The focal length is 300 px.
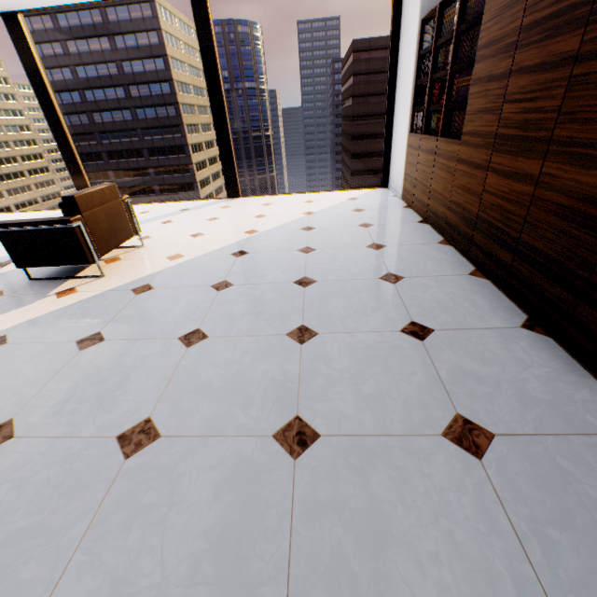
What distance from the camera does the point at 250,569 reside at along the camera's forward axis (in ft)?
3.16

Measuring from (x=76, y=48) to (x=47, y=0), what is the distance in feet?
230

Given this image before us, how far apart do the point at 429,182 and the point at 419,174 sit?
42 centimetres

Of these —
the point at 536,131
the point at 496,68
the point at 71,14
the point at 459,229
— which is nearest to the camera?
the point at 536,131

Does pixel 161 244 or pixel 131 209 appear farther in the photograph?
pixel 161 244

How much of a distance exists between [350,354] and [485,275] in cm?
149

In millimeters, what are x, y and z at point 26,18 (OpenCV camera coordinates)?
(-45205, -46601, 49625)

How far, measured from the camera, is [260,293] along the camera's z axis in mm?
2525

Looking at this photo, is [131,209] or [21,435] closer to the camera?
[21,435]

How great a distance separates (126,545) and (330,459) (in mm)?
789

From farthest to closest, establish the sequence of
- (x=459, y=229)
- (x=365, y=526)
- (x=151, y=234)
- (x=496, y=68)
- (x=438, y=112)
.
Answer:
(x=151, y=234)
(x=438, y=112)
(x=459, y=229)
(x=496, y=68)
(x=365, y=526)

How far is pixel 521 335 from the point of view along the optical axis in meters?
1.83

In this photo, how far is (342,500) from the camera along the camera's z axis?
1.12m

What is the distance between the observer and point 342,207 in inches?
186

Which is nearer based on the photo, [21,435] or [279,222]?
[21,435]

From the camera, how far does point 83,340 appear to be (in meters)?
2.13

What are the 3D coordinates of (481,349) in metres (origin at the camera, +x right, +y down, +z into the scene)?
(1.08, 0.30, 1.75)

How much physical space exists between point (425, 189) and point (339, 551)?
380cm

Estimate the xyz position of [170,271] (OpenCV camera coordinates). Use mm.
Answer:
(-1311, -272, 3051)

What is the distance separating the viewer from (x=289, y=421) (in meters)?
1.43

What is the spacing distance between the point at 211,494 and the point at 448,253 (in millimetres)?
2814

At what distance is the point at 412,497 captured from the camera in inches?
43.5

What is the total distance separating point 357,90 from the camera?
167 ft
